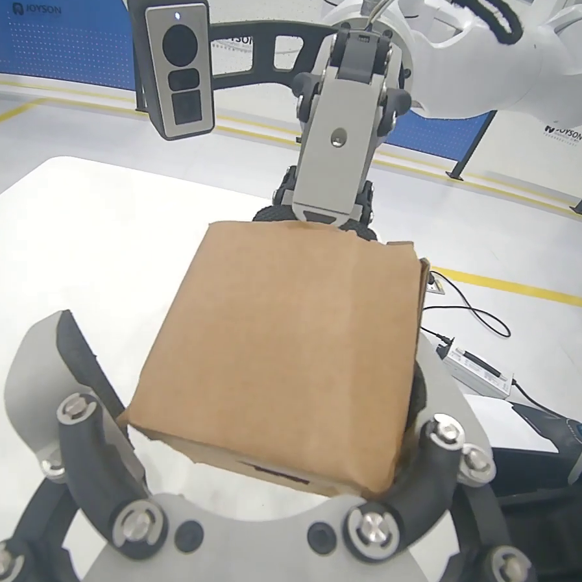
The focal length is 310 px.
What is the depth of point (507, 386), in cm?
111.0
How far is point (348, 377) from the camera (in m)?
0.086
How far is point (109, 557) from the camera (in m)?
0.055
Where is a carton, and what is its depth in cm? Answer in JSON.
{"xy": [283, 360], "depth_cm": 8.8}
